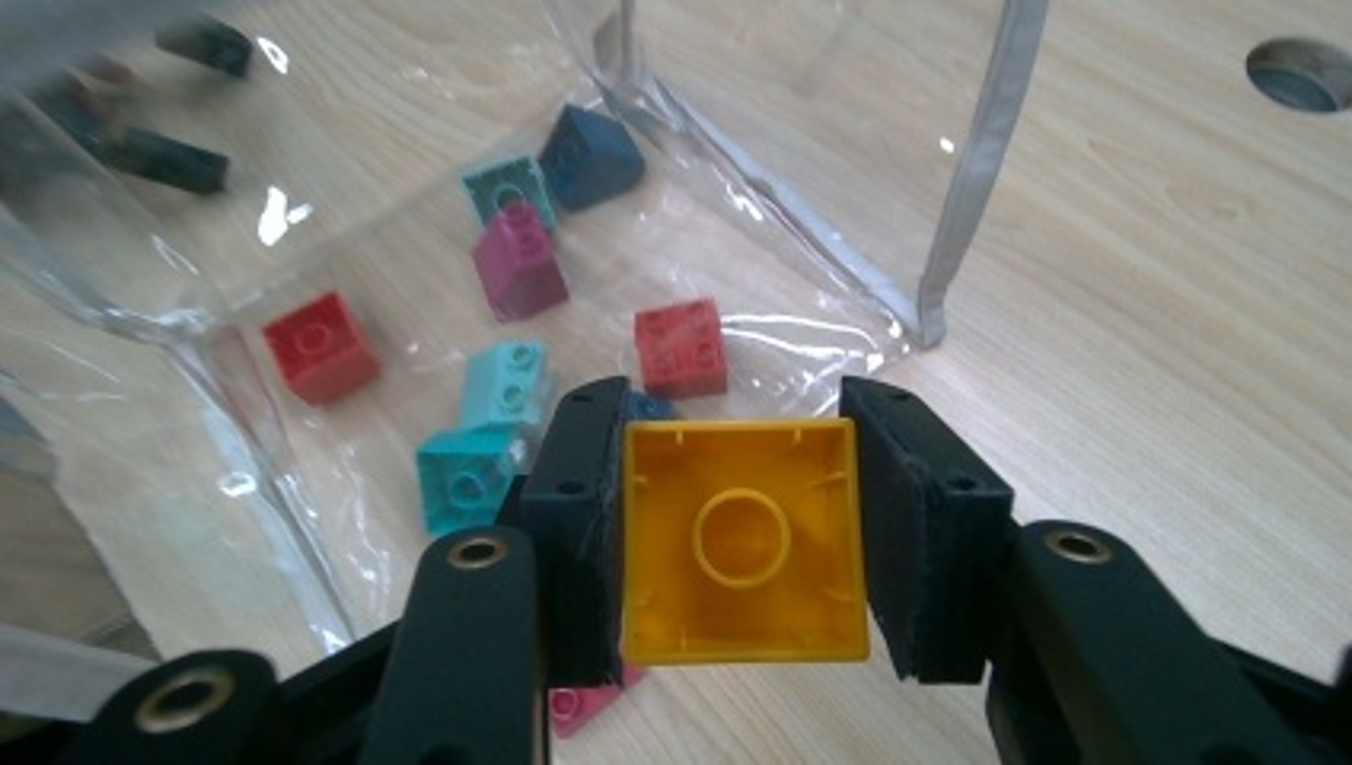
To fit around the blue brick @ (594, 167), the fingers should spread 40 mm.
From the viewpoint of this photo, the orange block is 93 mm away.
